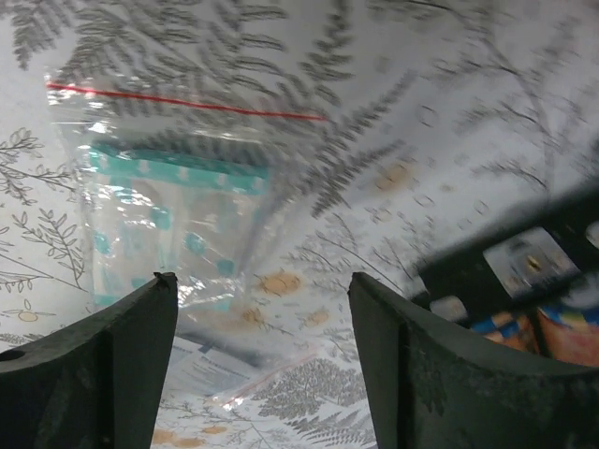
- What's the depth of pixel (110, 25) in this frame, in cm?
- The camera is 11.1 centimetres from pixel (110, 25).
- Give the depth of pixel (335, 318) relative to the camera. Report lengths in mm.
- Approximately 248 millimetres.
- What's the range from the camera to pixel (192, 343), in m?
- 0.243 metres, roughly.
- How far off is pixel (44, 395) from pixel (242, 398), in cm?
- 28.0 centimetres
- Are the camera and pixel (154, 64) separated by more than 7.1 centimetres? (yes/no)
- yes
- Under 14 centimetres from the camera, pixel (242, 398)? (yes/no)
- no
